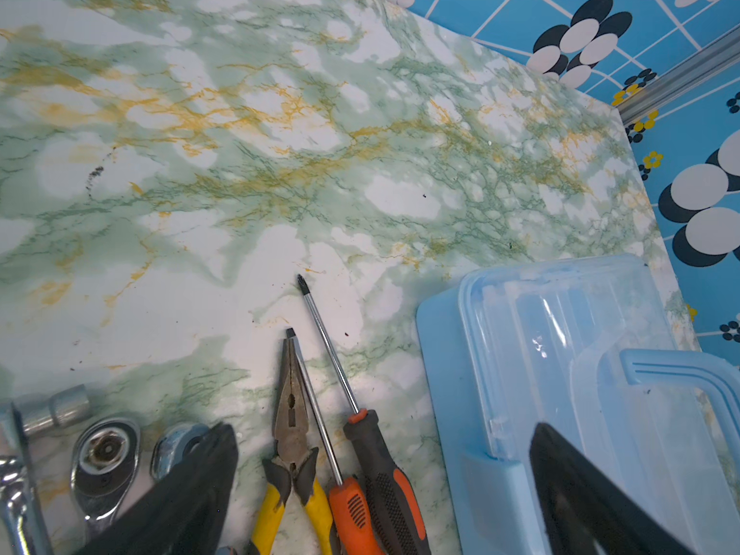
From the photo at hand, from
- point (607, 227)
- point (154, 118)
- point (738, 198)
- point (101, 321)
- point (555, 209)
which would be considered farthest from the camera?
point (738, 198)

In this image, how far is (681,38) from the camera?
0.490m

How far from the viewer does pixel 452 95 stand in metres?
0.378

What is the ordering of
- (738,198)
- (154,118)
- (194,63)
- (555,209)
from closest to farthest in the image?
(154,118) → (194,63) → (555,209) → (738,198)

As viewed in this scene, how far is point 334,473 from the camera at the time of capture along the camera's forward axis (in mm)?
220

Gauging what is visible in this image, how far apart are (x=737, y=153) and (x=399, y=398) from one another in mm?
702

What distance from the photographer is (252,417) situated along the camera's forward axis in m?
0.215

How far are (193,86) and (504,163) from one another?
1.109ft

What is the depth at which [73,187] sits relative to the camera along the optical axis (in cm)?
19.7

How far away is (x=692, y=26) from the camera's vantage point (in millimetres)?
471

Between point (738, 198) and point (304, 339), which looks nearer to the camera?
point (304, 339)

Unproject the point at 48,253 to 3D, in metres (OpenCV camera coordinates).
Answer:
(-0.178, -0.013, 0.187)

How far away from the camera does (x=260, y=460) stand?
21.2 cm

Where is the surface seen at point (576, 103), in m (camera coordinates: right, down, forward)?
(0.356, -0.281, 0.527)

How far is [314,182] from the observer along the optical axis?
0.269 metres

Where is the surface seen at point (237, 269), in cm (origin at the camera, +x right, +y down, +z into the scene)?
(-9.1, -0.6, 22.8)

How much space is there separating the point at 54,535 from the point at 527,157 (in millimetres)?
514

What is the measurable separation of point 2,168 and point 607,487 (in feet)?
0.973

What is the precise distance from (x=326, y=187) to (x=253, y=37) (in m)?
0.139

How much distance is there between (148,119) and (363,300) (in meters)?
0.195

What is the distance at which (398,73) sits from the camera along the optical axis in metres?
0.345

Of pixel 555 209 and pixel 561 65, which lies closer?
pixel 555 209

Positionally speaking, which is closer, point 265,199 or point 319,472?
point 319,472
